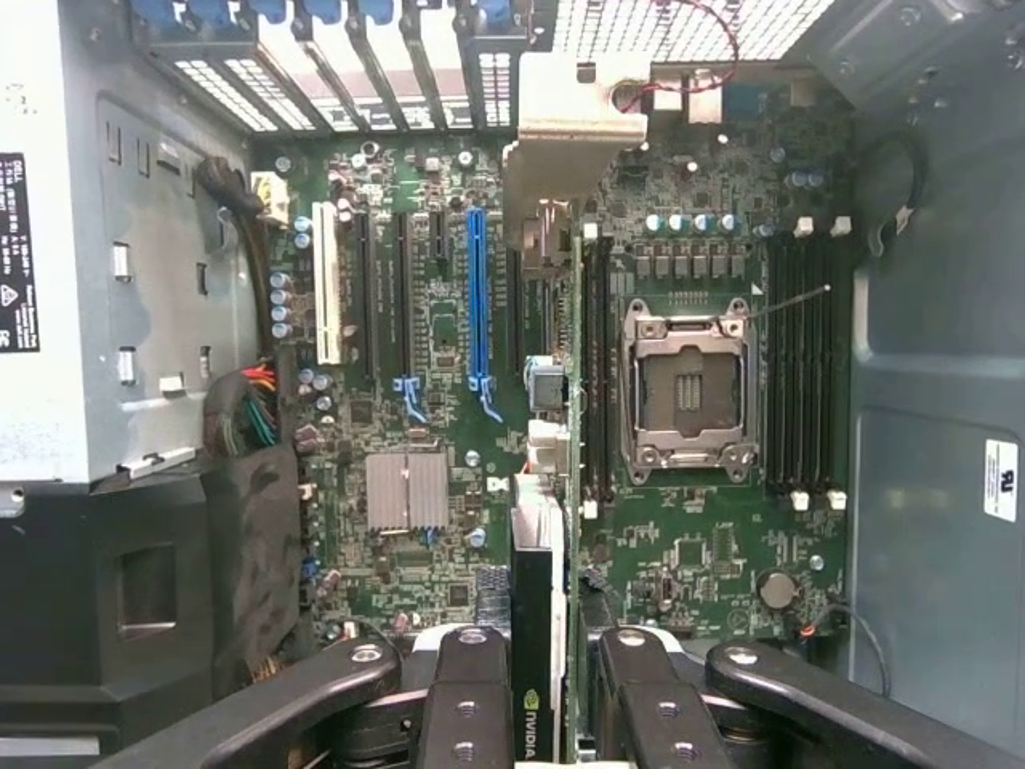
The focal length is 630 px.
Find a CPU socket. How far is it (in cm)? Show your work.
Pixel: (689, 377)
Edges: (687, 317), (690, 467)
Size in pixels = sqrt((690 - 687)^2 + (467 - 317)^2) = 150 px
True size ≈ 8.3 cm
Distance = focal length * true size / size in pixels = 630 * 8.3 / 150 = 34.9 cm
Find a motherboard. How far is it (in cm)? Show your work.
Pixel: (425, 343)
Edges: (279, 376), (845, 359)
Size in pixels = sqrt((845 - 279)^2 + (376 - 359)^2) = 566 px
True size ≈ 31.1 cm
Distance = focal length * true size / size in pixels = 630 * 31.1 / 566 = 34.6 cm
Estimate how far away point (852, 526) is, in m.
0.35
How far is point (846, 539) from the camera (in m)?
0.36
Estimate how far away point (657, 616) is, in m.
0.36
